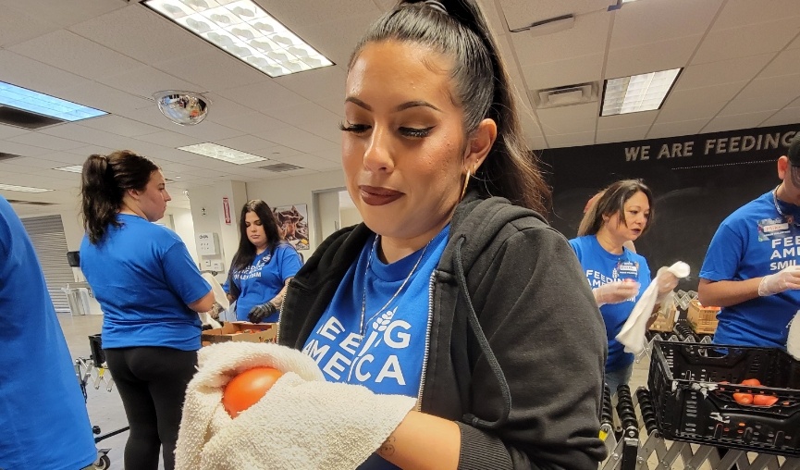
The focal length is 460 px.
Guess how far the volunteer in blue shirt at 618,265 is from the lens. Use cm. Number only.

179.5

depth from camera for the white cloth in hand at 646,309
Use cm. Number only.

161.6

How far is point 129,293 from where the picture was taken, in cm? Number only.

148.7

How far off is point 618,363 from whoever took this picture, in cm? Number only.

176.4

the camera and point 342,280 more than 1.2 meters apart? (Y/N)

N

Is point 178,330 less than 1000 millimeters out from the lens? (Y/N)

N

